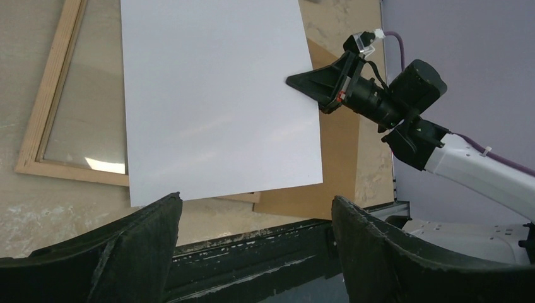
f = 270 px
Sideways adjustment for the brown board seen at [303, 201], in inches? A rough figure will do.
3 inches right

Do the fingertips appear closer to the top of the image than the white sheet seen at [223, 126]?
no

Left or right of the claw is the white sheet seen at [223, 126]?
left

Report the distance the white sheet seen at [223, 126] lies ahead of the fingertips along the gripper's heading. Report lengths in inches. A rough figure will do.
about 9 inches

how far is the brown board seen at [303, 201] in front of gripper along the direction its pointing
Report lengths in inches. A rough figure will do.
about 9 inches

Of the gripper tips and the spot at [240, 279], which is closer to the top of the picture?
the gripper tips

